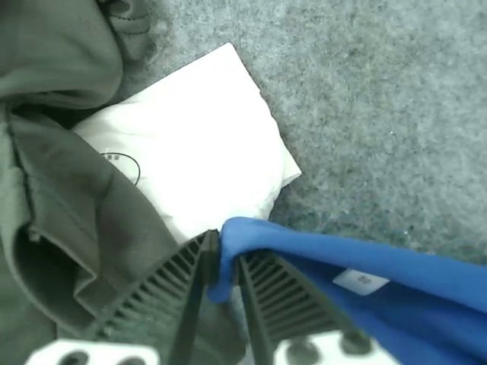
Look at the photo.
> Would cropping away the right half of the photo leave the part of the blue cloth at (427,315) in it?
No.
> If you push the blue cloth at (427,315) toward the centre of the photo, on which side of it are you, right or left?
Right.
